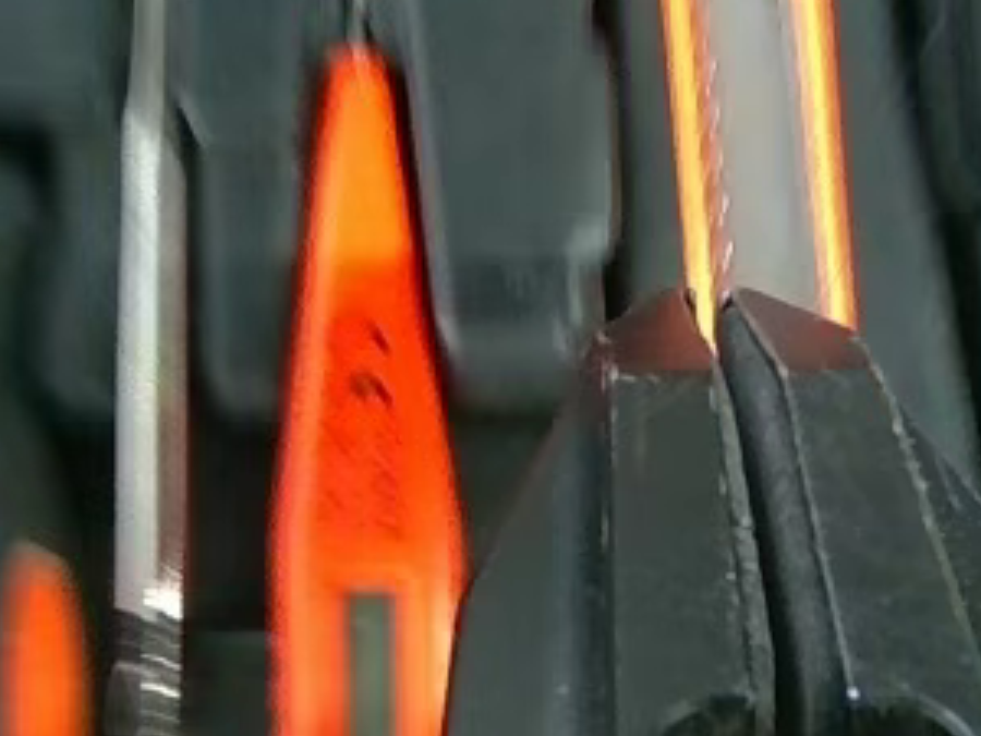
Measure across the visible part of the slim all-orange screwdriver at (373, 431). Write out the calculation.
True size ≈ 1.5 cm
Endpoints: (286, 431), (443, 431)
Size in pixels = 443 - 286 = 157 px
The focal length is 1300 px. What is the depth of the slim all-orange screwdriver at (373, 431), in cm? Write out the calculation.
Distance = focal length · true size / size in pixels = 1300 · 1.5 / 157 = 12.4 cm
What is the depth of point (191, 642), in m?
0.123
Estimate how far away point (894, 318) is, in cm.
12.8
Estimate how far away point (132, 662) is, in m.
0.121
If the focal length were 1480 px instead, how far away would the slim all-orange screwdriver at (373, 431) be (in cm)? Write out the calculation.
Distance = focal length · true size / size in pixels = 1480 · 1.5 / 157 = 14.1 cm
